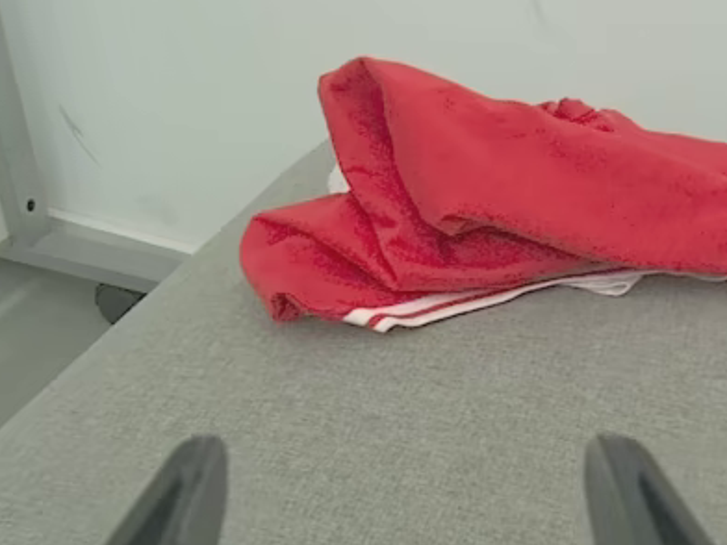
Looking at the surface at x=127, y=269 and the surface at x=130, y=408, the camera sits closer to the surface at x=130, y=408.
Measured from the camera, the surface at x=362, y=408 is 321 millimeters away.
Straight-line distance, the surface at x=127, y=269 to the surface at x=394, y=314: 622 millimeters.
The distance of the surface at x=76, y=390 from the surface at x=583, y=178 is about 209 millimeters.
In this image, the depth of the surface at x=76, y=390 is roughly 348 millimeters.
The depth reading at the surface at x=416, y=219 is 358 millimeters.
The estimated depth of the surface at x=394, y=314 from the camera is 353 millimeters.
